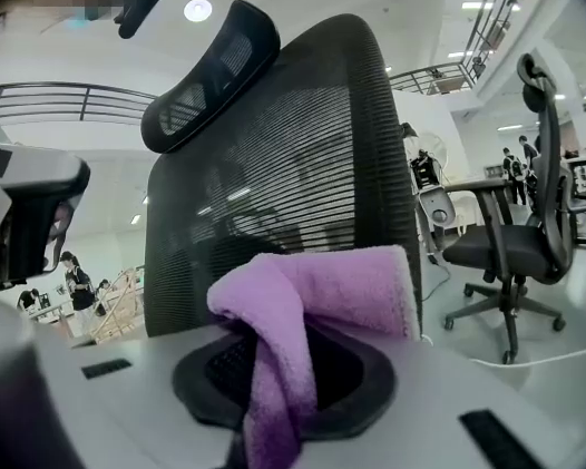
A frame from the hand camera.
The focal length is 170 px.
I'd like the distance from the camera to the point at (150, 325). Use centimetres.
24.6 cm
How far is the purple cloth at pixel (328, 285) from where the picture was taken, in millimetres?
94 mm
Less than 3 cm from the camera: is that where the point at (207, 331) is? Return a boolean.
False
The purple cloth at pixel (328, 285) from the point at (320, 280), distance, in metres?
0.006 m
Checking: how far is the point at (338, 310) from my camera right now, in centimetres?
9.0 cm
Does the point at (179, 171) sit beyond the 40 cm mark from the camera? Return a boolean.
False
